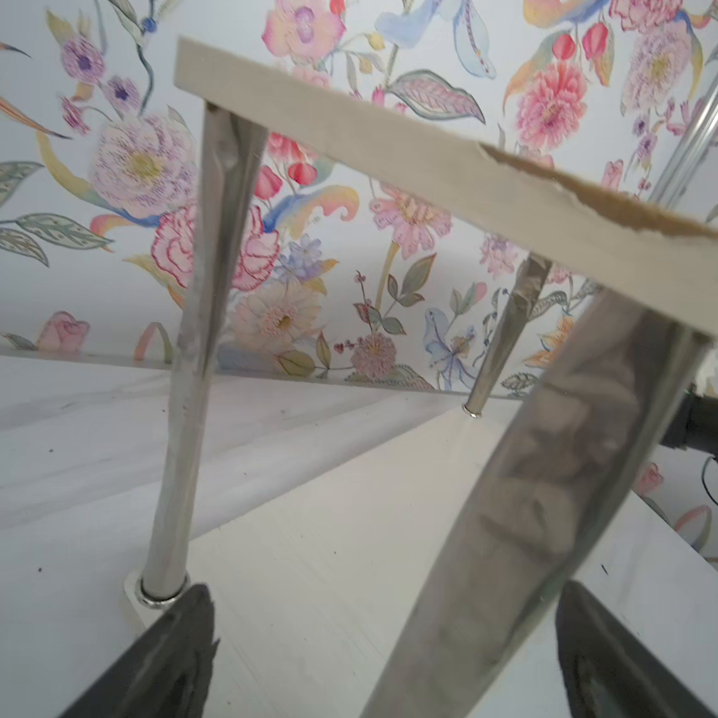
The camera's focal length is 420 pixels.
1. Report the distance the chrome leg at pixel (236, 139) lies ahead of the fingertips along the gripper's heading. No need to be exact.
13 centimetres
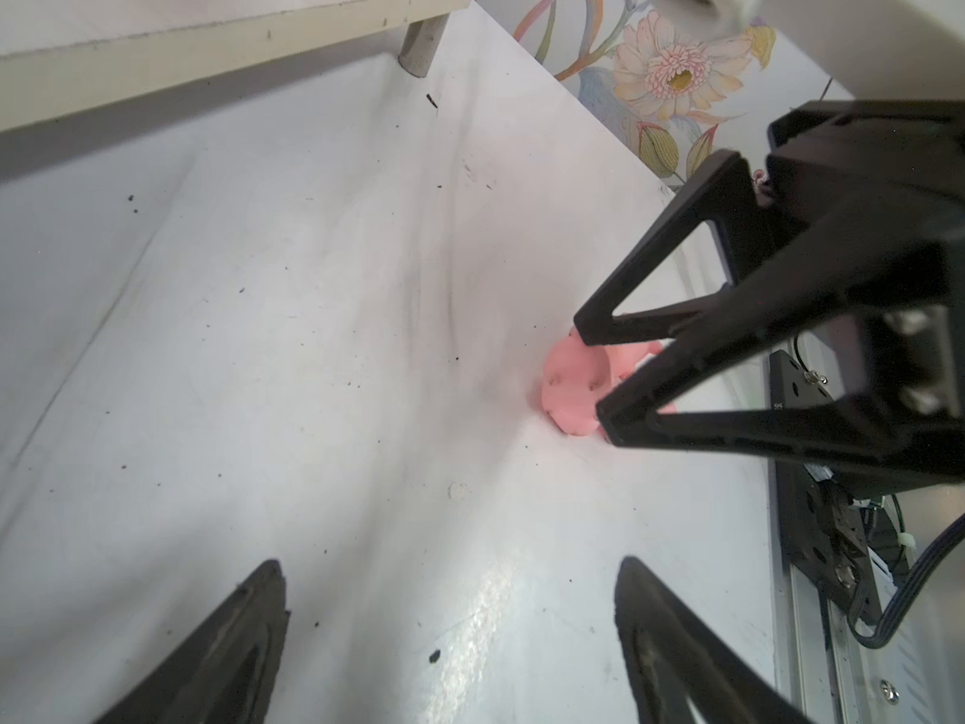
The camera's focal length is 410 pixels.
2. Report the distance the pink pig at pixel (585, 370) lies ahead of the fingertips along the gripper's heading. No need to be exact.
10 centimetres
